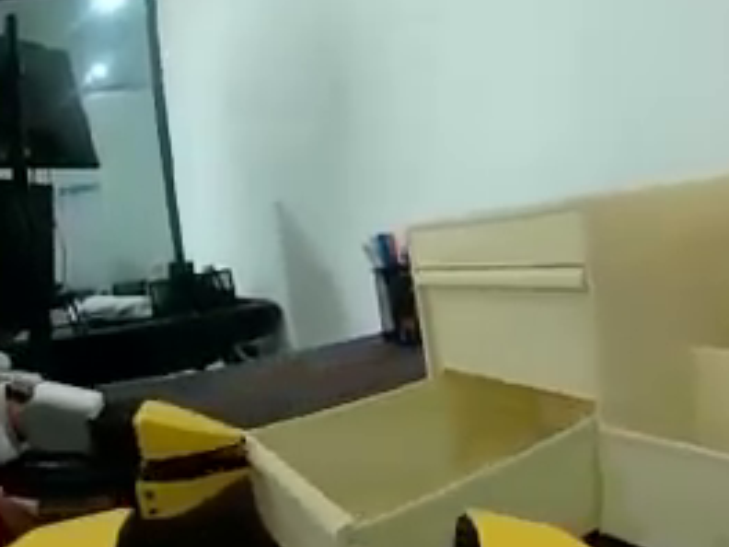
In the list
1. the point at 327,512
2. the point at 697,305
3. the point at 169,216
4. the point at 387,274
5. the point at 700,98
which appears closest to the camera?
the point at 327,512

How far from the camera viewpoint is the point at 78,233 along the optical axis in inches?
92.72

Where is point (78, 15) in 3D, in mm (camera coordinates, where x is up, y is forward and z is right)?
(1191, 2258, -1297)

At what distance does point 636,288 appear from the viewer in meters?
0.231

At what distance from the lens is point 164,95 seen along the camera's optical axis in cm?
238.9

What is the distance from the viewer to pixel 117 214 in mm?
2400

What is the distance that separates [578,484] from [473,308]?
0.107 metres

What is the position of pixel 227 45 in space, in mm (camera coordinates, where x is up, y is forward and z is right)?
(628, 1486, -369)

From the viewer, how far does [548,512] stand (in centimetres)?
21.6

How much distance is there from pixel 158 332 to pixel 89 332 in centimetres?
16.9

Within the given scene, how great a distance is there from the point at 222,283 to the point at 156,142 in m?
1.252

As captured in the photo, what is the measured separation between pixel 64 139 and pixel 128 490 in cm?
118.2

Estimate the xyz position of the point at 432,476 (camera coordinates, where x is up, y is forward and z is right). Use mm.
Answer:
(-117, 323, 41)

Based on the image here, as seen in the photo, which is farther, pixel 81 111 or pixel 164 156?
pixel 164 156

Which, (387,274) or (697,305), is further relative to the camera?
(387,274)

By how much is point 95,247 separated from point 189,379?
1.965 meters

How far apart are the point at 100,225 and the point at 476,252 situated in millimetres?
2434

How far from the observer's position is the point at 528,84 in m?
0.591

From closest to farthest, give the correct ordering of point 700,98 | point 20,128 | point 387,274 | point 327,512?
point 327,512, point 700,98, point 387,274, point 20,128

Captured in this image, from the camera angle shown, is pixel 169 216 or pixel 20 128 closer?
pixel 20 128

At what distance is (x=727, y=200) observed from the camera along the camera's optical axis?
26.6 cm

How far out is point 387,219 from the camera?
0.916 meters

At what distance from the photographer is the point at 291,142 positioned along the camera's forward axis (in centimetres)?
120.7
